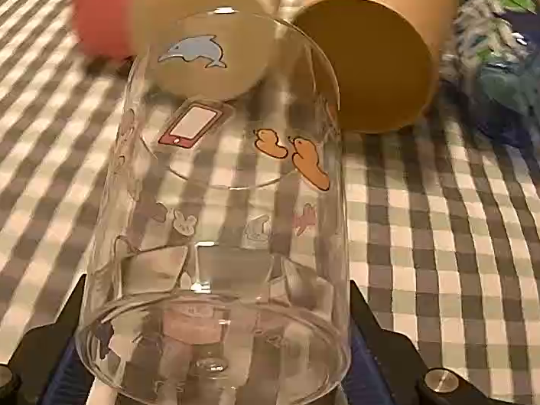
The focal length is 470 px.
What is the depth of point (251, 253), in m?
0.082
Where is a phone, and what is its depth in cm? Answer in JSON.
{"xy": [195, 119], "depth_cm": 10.2}
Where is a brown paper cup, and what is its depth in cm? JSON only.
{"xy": [378, 8], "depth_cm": 17.3}
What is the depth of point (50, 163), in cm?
20.0
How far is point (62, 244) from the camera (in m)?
0.169
